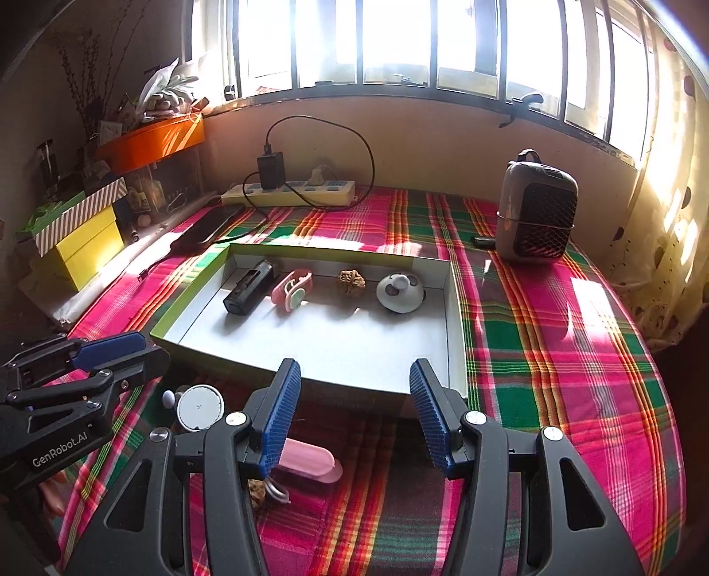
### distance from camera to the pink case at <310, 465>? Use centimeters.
12.7

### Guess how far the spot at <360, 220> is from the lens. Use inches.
15.6

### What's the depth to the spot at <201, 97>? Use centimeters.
41.1

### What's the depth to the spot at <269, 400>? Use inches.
3.4

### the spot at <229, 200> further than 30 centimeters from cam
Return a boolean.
True

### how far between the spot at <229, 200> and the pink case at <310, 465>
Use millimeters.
491

